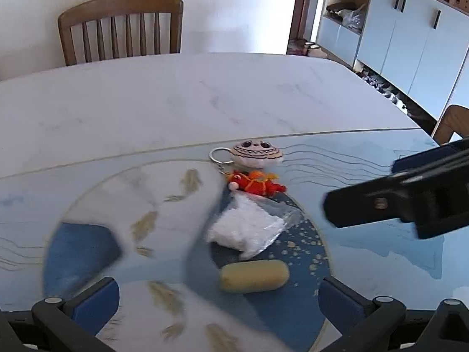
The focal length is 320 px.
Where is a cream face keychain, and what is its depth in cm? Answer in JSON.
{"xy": [256, 152], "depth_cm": 30.3}
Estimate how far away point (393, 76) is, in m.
1.988
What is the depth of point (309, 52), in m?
2.586
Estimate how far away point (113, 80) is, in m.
0.461
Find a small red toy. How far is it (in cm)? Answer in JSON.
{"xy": [256, 183], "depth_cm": 29.8}
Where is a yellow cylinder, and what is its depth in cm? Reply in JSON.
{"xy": [254, 276], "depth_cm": 22.3}
